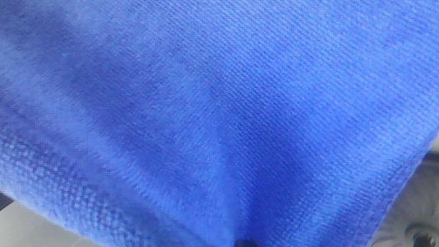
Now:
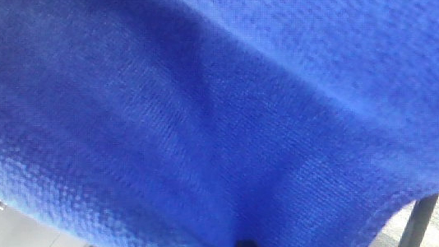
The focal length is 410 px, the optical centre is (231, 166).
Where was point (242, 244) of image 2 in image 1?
on the gripper
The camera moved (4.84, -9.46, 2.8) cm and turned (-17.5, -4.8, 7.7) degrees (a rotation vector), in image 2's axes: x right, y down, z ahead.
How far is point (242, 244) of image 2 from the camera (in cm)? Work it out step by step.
Match in image 1: it moves with the camera, so can't triangulate
Depth by eye ≈ 11.8 cm
